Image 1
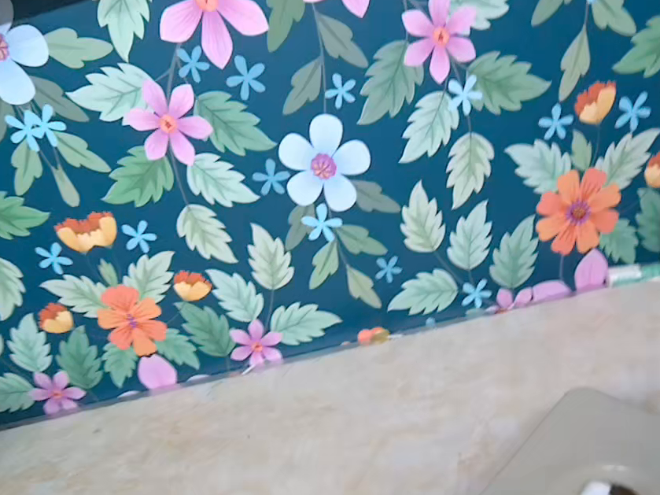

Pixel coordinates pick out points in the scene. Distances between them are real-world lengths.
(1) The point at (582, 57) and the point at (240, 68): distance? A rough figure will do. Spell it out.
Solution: Thirty centimetres
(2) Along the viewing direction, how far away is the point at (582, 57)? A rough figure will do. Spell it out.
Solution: Forty-seven centimetres
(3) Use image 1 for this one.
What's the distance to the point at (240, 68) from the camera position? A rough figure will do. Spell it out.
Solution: Forty-eight centimetres
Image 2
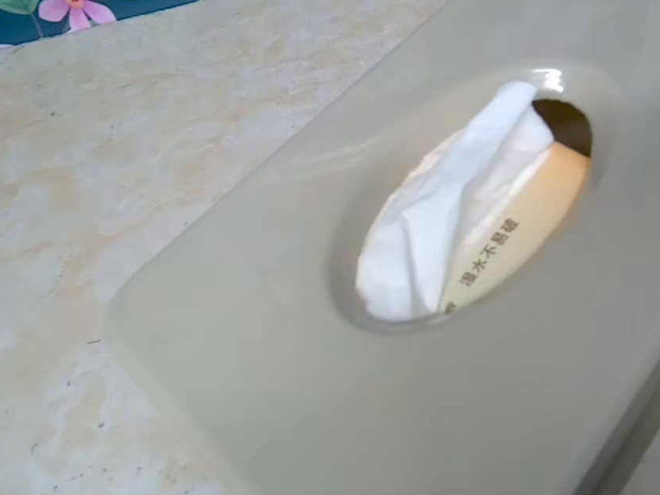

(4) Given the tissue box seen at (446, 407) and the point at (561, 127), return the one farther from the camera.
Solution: The point at (561, 127)
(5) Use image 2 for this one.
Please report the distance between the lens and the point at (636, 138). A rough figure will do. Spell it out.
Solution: Fourteen centimetres
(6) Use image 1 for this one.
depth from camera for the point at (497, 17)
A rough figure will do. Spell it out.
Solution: Forty-six centimetres
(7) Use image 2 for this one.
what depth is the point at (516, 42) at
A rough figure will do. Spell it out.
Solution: Seventeen centimetres
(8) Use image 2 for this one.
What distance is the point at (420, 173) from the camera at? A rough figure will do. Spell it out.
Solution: Sixteen centimetres
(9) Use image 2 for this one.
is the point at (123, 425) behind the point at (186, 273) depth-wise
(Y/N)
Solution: Y
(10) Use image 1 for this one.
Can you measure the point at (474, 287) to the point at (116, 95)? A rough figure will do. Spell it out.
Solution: Thirty-nine centimetres
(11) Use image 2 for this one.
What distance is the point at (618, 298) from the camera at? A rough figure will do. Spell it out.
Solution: Eleven centimetres
